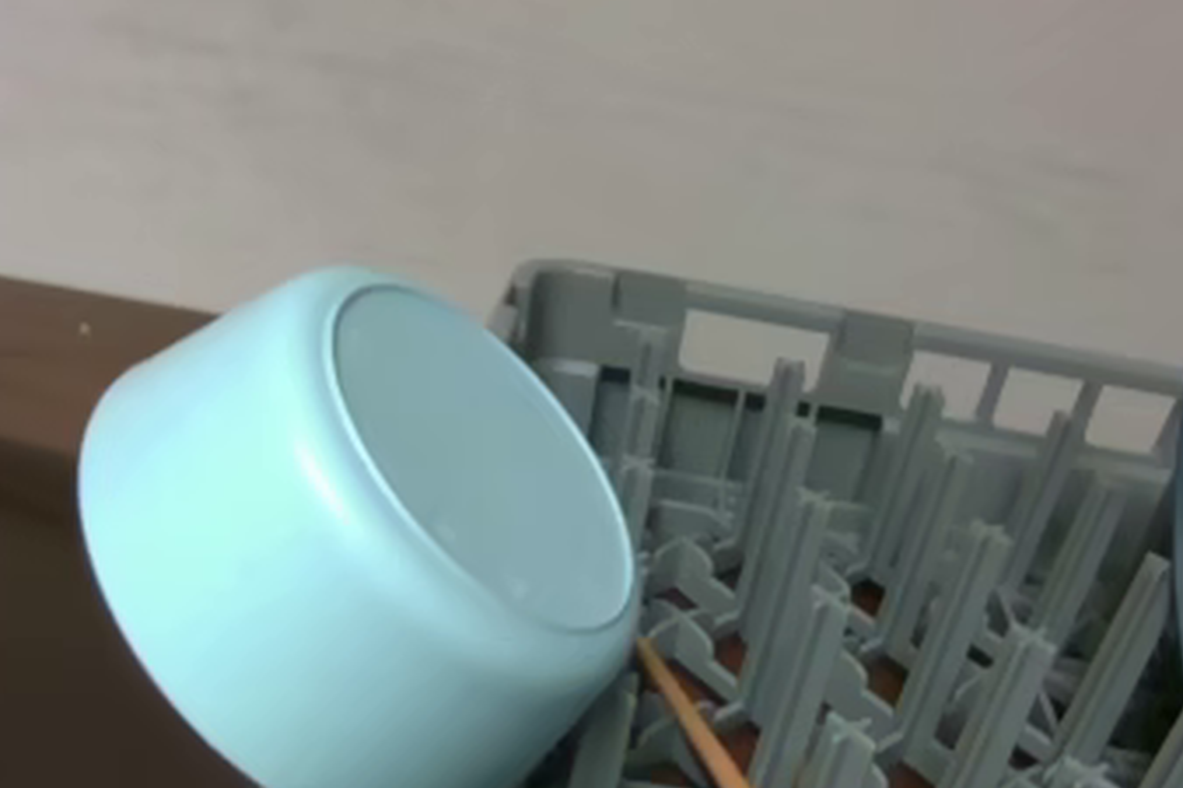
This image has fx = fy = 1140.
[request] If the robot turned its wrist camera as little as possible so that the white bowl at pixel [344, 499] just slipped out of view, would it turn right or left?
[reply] right
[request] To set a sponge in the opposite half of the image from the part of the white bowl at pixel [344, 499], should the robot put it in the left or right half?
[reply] right
